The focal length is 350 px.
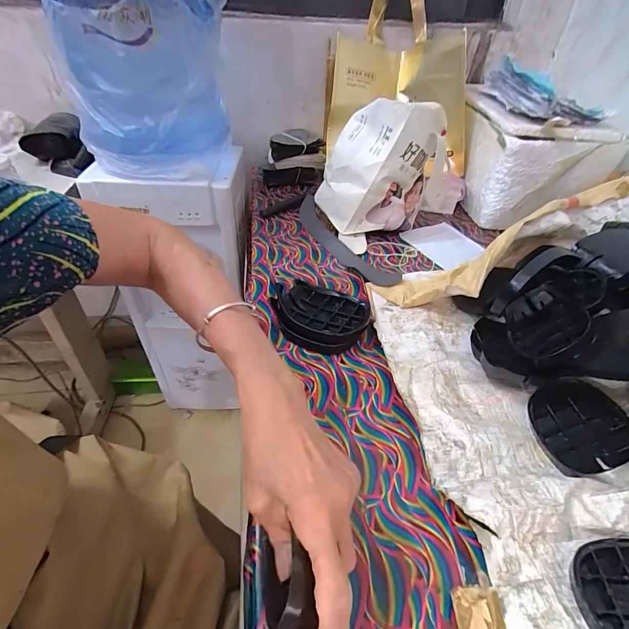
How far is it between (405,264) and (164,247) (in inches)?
18.31

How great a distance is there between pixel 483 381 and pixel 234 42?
0.942m

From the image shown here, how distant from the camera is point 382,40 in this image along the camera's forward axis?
839 mm

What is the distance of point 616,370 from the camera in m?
0.350

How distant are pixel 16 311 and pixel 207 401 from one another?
2.977 feet

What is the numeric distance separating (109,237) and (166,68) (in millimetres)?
418

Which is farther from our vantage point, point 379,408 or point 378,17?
point 378,17

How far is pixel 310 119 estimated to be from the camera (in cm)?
98.7

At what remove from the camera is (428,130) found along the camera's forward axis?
0.636 metres

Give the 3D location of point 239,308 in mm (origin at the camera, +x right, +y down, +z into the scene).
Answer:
(-66, -6, 313)

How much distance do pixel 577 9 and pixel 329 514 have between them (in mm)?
1271

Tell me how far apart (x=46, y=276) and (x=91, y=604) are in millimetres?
272

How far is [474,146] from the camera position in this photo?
0.833m

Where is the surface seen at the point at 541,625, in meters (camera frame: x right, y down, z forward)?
(0.183, 0.252, 0.286)

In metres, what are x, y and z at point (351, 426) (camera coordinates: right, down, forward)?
(0.043, 0.131, 0.412)

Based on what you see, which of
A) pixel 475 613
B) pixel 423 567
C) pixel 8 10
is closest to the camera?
pixel 475 613

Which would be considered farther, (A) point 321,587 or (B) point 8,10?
(B) point 8,10

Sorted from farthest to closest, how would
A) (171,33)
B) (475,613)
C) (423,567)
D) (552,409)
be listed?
1. (171,33)
2. (552,409)
3. (423,567)
4. (475,613)

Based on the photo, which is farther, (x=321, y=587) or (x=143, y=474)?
(x=143, y=474)

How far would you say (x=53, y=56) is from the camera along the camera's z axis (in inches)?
31.73

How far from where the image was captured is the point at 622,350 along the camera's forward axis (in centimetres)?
36.3

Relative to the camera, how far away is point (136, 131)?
58.1 centimetres

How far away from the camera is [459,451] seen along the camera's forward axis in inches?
15.05
